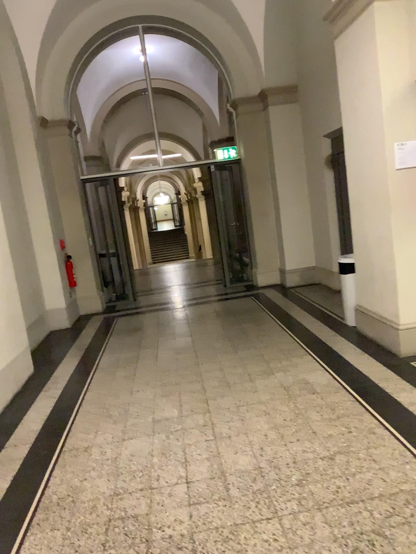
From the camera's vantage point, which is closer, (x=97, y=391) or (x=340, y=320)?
(x=97, y=391)

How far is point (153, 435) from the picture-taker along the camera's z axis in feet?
9.96

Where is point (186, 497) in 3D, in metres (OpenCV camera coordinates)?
(-0.11, 1.16, 2.35)

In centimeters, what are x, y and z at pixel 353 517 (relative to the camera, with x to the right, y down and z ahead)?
(65, 110, 205)

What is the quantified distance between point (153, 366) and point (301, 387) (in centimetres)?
153

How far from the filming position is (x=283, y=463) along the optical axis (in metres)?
2.53

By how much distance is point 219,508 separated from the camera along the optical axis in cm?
224

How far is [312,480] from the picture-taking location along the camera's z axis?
2348 mm

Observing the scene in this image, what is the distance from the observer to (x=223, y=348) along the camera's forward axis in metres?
4.64

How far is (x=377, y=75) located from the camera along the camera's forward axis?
11.8 feet

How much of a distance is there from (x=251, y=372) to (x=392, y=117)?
234cm

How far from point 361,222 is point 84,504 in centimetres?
322

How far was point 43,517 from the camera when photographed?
7.72ft

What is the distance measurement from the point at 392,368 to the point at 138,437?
6.54 ft

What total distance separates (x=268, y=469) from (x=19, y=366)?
2856 mm

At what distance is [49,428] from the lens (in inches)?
131

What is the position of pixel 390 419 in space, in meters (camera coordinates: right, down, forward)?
(1.11, 0.91, 2.81)

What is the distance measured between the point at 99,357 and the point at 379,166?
10.7ft

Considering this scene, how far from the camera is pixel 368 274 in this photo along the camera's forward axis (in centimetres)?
425
